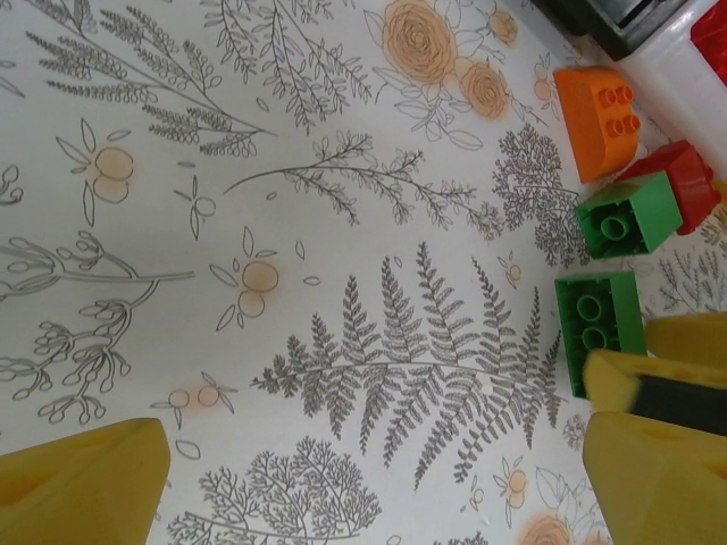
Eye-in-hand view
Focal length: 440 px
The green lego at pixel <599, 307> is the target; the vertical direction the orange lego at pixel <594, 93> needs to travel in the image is down.
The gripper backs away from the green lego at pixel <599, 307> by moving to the left.
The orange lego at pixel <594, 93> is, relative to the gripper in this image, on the right.
